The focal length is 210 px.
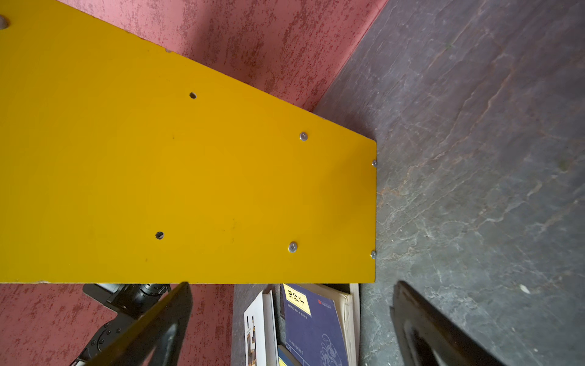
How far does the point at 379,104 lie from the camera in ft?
1.14

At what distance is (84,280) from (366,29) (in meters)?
0.54

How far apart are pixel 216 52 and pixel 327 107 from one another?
26.7 cm

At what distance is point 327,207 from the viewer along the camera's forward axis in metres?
0.27

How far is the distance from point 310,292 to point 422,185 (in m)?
0.22

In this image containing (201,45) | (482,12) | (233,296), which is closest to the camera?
(482,12)

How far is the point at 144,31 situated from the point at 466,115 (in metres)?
0.54

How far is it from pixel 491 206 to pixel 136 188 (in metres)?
0.32

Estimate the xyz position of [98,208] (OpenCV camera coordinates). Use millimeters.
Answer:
(-147, 22, 159)

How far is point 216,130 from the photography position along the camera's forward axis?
0.698ft

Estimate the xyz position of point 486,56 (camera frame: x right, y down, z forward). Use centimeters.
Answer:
(21.6, -12.3, 22.4)

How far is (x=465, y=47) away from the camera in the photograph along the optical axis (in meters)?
0.24

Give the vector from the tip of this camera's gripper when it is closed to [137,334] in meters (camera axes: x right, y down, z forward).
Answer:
(-0.046, -0.005, -0.030)

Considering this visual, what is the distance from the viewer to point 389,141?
314mm

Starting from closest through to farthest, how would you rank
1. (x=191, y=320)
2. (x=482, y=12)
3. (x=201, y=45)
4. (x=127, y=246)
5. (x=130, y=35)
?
1. (x=127, y=246)
2. (x=130, y=35)
3. (x=482, y=12)
4. (x=201, y=45)
5. (x=191, y=320)

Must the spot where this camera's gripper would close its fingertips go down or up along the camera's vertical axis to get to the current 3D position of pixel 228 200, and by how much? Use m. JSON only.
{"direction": "up", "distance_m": 0.029}

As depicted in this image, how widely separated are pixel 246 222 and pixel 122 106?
0.478ft

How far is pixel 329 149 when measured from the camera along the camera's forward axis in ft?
0.93

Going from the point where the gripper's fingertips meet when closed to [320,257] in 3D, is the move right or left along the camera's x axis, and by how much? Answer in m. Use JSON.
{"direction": "right", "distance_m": 0.039}

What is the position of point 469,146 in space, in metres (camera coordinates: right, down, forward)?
(0.195, -0.032, 0.222)

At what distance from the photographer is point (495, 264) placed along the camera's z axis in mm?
187

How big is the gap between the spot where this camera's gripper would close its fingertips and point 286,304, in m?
0.37

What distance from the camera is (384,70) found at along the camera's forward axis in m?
0.35

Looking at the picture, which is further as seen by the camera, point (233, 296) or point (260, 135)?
point (233, 296)

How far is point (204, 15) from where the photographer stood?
38.8cm

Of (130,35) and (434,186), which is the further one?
(434,186)

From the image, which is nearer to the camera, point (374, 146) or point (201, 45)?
point (374, 146)
